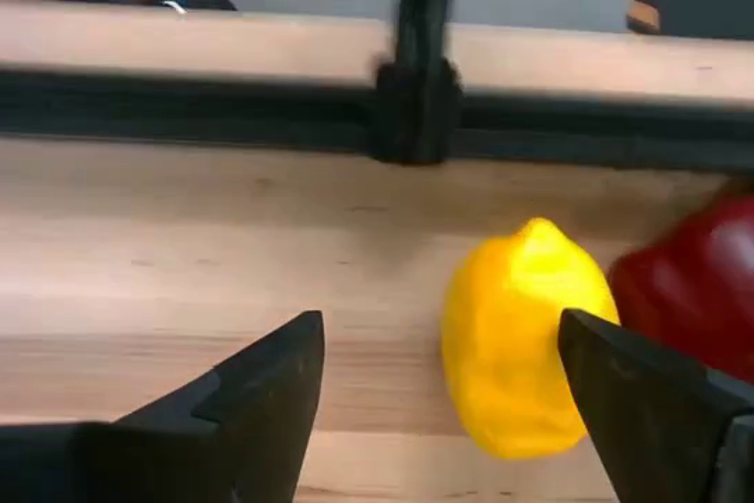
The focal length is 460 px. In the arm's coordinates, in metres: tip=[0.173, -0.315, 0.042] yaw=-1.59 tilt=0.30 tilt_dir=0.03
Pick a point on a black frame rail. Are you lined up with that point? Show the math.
Black frame rail: pixel (162, 119)
Where the gripper would land: (449, 317)
Gap right in the image ≈ -0.087 m
Gap up in the image ≈ 0.057 m
Image right, in the arm's axes = (cos(yaw), sin(yaw)) = (cos(-1.59), sin(-1.59)) = (-0.019, -1.000)
Image up, in the arm's axes = (-sin(yaw), cos(yaw)) = (1.000, -0.019)
Move = gap right × image right + gap up × image up = -0.087 × (-0.019, -1.000) + 0.057 × (1.000, -0.019) = (0.059, 0.086) m
Target = tip + move = (0.173, -0.315) + (0.059, 0.086) = (0.232, -0.229) m
Length of the move = √(0.059² + 0.086²) = 0.104 m
Lined up (within 0.02 m)? 0.104 ≥ 0.02, so no
